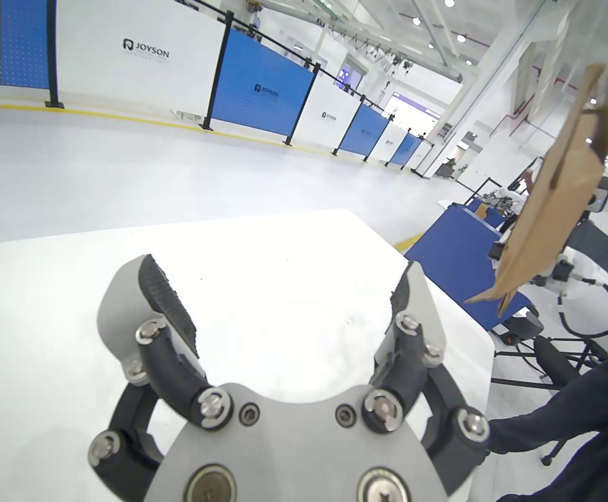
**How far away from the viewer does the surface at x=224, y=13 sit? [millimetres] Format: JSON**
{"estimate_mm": 2019}

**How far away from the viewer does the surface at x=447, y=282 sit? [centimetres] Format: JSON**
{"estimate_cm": 132.9}

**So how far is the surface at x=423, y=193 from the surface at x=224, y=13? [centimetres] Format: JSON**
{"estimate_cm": 494.0}

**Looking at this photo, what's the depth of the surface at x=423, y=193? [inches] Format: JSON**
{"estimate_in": 204.7}

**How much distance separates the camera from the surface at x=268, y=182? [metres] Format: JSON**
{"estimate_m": 2.299}

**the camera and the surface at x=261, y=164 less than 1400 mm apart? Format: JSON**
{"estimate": false}

